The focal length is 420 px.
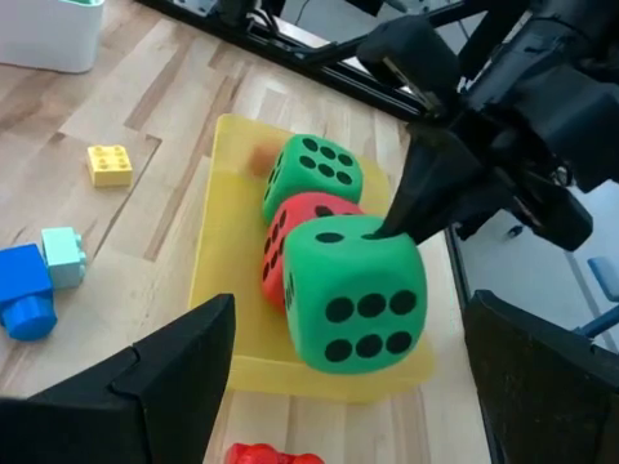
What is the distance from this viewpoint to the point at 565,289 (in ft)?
7.40

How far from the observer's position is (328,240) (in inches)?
10.37

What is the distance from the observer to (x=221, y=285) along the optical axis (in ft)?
1.18

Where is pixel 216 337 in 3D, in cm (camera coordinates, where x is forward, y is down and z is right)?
(8.9, 2.2, -2.0)

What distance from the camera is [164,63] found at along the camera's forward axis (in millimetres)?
540

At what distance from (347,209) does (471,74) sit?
1.452ft

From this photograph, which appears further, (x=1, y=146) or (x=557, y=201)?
(x=1, y=146)

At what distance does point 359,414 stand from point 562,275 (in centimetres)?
243.5

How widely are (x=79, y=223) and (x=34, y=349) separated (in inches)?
4.39

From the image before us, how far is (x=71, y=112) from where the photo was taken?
41.9 centimetres

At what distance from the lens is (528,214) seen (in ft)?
0.92

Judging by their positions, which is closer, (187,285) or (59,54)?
(187,285)

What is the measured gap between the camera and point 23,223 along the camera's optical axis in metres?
0.32

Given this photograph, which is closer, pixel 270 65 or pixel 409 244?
pixel 409 244

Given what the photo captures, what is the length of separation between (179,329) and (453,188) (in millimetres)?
217

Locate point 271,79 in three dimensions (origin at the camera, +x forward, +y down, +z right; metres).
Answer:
(0.627, -0.229, -0.057)

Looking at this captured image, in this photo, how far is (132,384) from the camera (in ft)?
0.20

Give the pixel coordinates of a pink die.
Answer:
[279,245]
